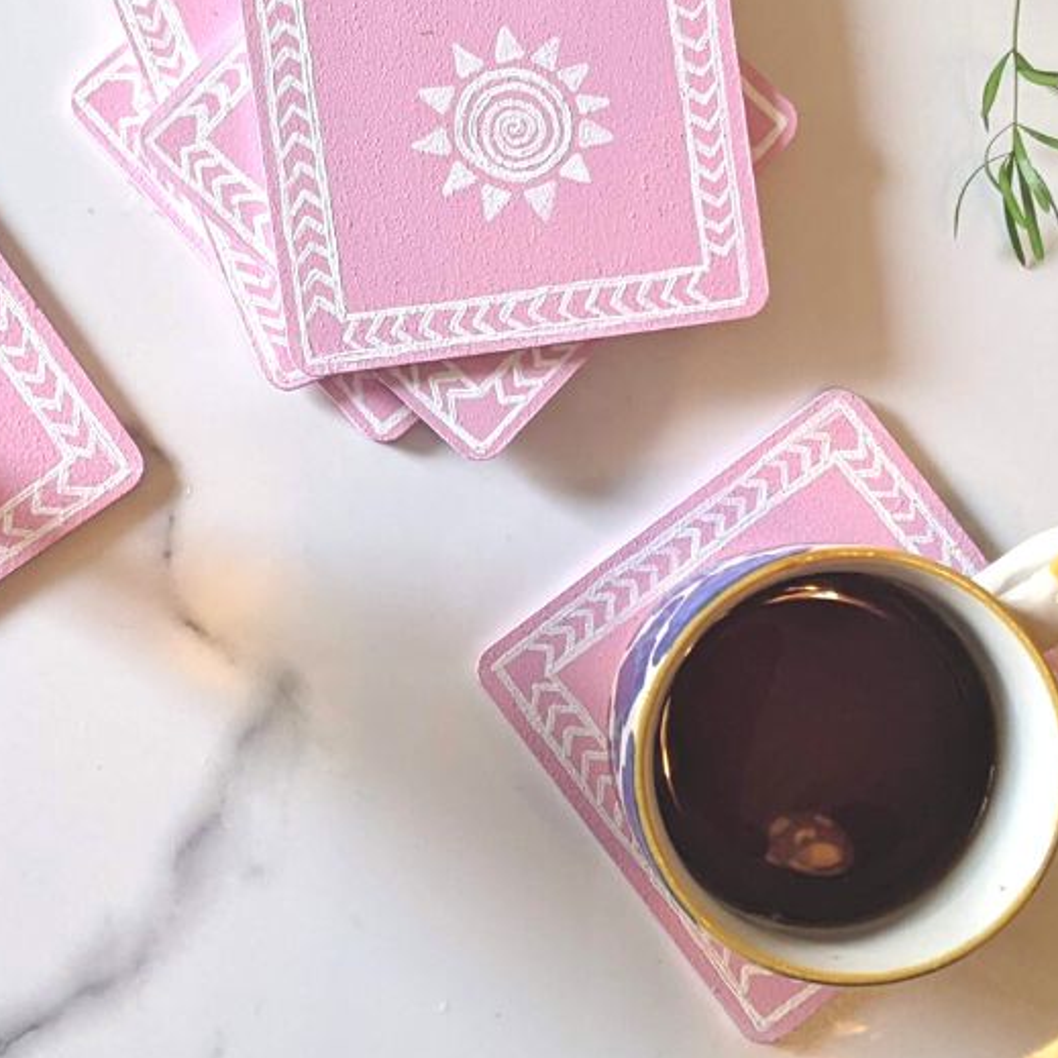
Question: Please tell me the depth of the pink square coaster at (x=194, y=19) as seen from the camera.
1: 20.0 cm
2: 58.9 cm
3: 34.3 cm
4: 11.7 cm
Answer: 2: 58.9 cm

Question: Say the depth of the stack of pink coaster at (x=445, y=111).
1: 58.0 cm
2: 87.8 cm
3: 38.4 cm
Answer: 1: 58.0 cm

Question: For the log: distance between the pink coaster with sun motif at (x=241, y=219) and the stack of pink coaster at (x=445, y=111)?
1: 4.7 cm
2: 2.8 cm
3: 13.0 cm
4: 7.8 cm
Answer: 1: 4.7 cm

